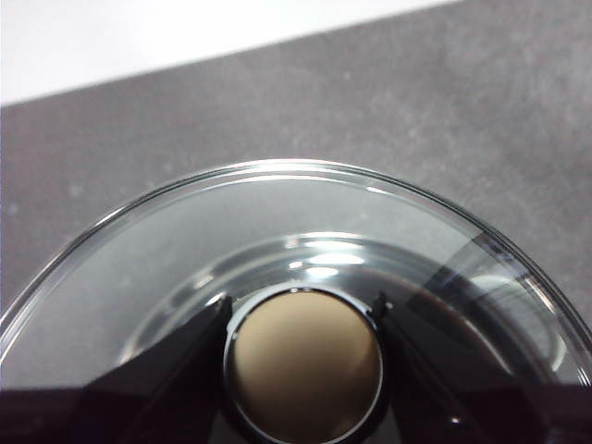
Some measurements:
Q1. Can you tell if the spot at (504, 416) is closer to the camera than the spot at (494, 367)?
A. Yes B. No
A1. A

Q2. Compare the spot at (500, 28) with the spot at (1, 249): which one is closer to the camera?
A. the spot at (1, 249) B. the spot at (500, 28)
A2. A

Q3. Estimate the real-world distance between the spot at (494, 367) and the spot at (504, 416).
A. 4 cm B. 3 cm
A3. B

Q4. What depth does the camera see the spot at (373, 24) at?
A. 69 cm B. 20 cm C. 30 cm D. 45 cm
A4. A

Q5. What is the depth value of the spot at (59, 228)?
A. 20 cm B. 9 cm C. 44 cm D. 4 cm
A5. C

